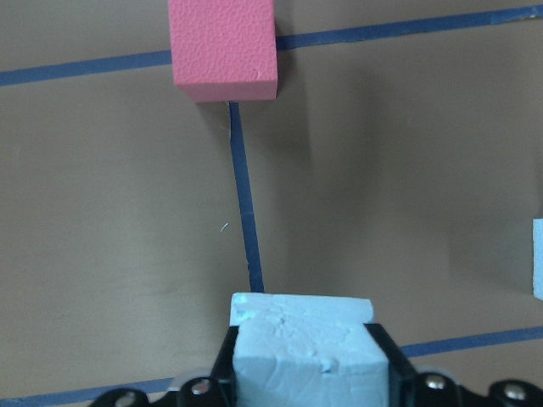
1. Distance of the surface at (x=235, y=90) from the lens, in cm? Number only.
26.7
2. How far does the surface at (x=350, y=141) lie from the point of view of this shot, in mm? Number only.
298
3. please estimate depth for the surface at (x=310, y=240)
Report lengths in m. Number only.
0.308
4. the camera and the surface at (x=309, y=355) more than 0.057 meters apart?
yes
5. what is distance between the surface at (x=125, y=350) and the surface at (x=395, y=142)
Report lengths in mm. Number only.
268
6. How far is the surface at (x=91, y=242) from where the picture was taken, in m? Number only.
0.306
